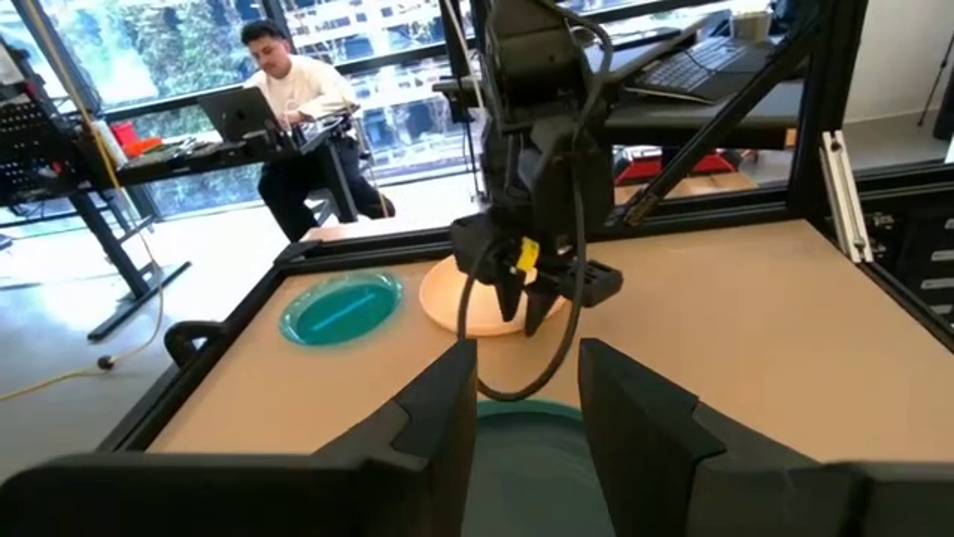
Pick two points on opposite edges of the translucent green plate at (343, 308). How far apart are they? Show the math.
Physical span ≈ 15.2 cm
Edges: (283, 331), (401, 287)
Span in the image = √((401 − 283)² + (331 − 287)²) = 126 px
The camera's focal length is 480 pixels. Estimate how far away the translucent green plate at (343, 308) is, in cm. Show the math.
Depth = focal length × physical span ÷ span in the image = 480 × 15.2 ÷ 126 = 57.9 cm
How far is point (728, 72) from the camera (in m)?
0.873
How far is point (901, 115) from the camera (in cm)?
288.9
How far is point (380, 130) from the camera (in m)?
3.239
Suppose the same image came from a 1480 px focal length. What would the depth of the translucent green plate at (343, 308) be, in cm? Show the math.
Depth = focal length × physical span ÷ span in the image = 1480 × 15.2 ÷ 126 = 178.5 cm
